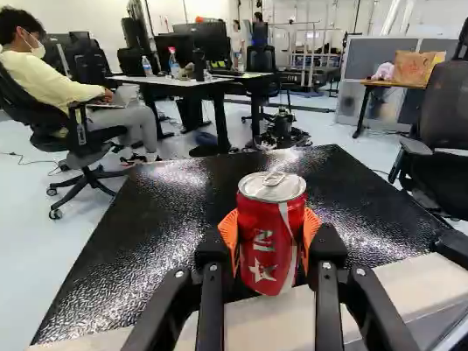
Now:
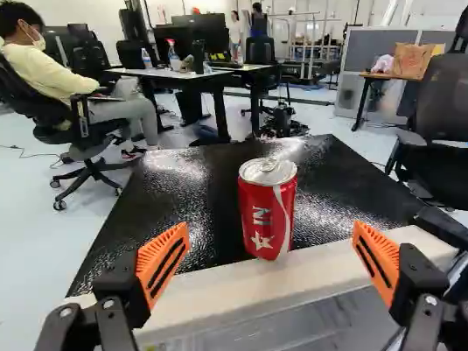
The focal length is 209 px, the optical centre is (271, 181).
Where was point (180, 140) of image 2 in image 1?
[180, 147]
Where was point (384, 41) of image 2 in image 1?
[384, 49]
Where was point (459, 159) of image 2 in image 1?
[465, 168]
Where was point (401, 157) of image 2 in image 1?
[406, 167]
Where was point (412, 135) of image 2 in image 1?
[417, 143]
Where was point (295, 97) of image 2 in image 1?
[295, 104]
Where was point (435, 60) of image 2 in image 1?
[439, 68]
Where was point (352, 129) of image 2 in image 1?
[353, 137]
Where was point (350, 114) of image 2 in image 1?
[350, 121]
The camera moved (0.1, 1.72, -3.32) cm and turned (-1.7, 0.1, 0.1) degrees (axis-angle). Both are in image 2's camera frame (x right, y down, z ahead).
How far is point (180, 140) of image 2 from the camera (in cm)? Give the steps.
Same point in image 1: (180, 147)
Lens distortion: small
Without the rotation = (180, 147) rotated by (1.7, -0.1, -0.1) degrees = (179, 141)
Shift in x = 179 - 180 = -1 px, too small to triangulate
Depth ≈ 259.7 cm
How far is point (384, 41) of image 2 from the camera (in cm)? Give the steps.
Same point in image 1: (384, 49)
Lens distortion: small
Without the rotation = (384, 49) rotated by (1.7, -0.1, -0.1) degrees = (385, 40)
Shift in x = 385 - 384 = 1 px, too small to triangulate
Depth ≈ 269.1 cm
